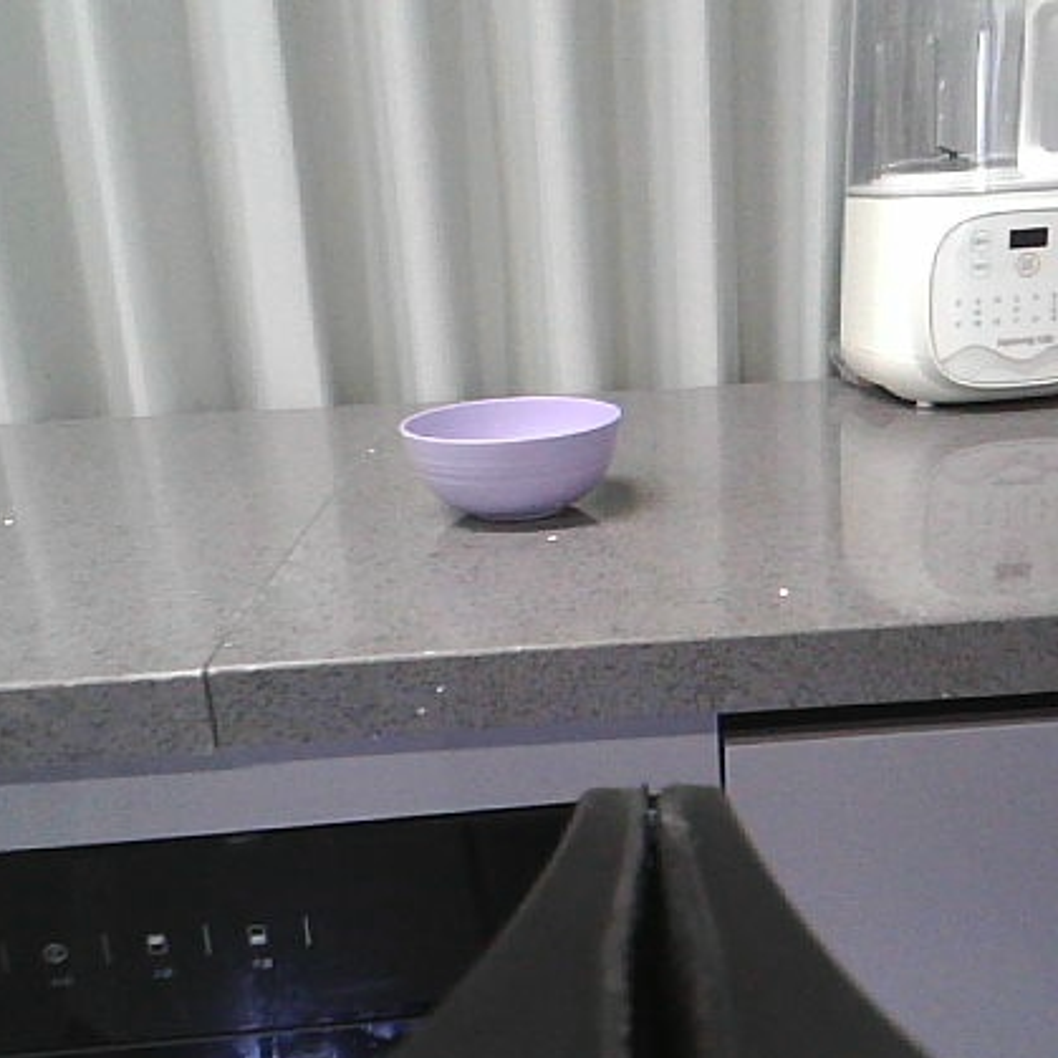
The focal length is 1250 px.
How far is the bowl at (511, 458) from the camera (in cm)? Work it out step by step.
Physical size ≈ 11.5 cm
Edge pixels: (410, 458), (609, 458)
Size in pixels = 609 - 410 = 199 px
Depth = focal length * physical size / size in pixels = 1250 * 11.5 / 199 = 72.2 cm
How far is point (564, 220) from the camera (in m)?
1.109
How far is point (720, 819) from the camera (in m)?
0.108
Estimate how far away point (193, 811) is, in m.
0.577
